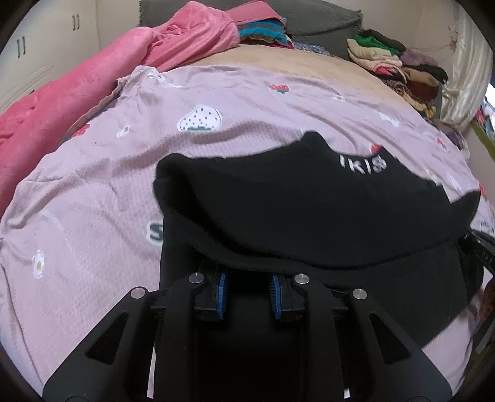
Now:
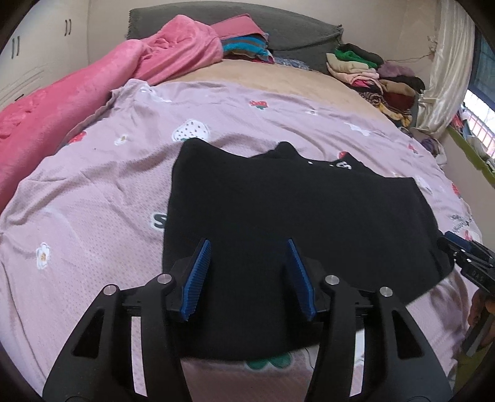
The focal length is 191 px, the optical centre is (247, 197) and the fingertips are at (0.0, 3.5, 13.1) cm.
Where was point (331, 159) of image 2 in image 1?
[363, 152]
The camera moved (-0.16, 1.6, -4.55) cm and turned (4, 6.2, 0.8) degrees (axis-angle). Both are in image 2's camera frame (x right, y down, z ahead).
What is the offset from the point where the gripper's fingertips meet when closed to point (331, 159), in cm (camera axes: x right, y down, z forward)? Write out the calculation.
Match in image 1: (363, 152)
Lens distortion: too large to triangulate
Estimated depth ≈ 31.0 cm
Right of the camera ≈ 14.8 cm
Down from the camera ≈ -6.7 cm
Offset = (right, down, depth) − fingertips = (14.8, -6.7, 31.0) − (0.0, 3.5, 13.1) = (14.8, -10.2, 17.9) cm
Is that point where the fingertips would close? no
